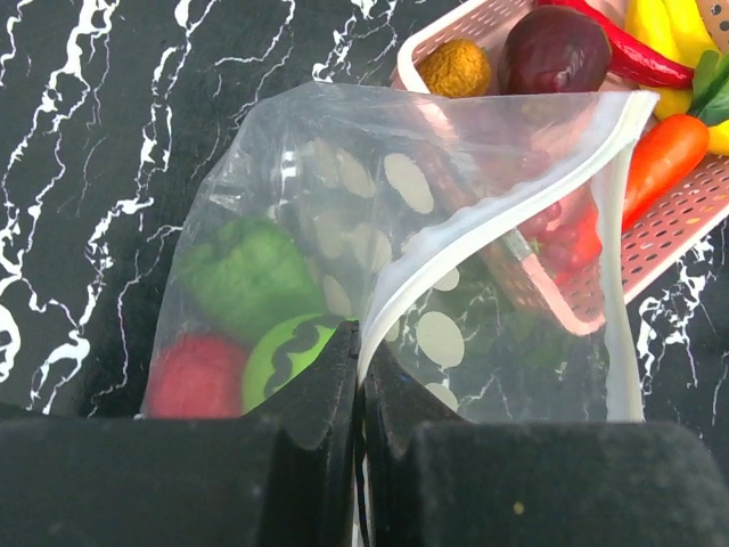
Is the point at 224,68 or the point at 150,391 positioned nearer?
the point at 150,391

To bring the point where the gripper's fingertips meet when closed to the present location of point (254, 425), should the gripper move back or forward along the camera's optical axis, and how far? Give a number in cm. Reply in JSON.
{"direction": "back", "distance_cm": 11.5}

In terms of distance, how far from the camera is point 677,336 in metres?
0.42

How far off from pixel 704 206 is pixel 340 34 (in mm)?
286

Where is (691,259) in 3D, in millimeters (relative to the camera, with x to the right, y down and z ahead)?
(284, -12, 422)

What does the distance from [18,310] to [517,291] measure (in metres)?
0.30

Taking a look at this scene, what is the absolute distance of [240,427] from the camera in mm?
33

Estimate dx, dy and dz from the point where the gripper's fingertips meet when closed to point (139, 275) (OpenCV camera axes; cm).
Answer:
(-14.6, -1.8, 17.4)

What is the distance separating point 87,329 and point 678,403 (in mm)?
466

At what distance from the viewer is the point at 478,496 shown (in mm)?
30

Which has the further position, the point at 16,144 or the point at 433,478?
the point at 16,144

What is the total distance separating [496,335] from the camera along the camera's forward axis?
0.17 meters

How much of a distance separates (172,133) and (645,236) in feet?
1.12

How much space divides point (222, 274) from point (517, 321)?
11.8 cm

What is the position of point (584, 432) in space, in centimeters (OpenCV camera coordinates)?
(1.5, 1.1, 3.3)

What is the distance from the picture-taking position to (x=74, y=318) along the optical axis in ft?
1.03

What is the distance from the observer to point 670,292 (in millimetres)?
416

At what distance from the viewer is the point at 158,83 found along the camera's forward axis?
0.33m

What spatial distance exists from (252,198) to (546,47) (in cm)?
22.2

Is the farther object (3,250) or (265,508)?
(3,250)

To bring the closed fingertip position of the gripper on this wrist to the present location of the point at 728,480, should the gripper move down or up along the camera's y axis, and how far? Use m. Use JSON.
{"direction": "down", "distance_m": 0.164}

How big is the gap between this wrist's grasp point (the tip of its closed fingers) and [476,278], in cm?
5.0

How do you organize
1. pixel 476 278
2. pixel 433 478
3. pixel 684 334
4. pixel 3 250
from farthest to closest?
pixel 684 334 > pixel 3 250 > pixel 476 278 > pixel 433 478

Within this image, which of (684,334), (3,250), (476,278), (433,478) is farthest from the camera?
(684,334)

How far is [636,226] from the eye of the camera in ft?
1.25

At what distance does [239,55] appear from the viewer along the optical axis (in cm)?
34.1

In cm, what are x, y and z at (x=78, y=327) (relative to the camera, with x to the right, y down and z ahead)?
(-18.4, 3.5, 31.4)
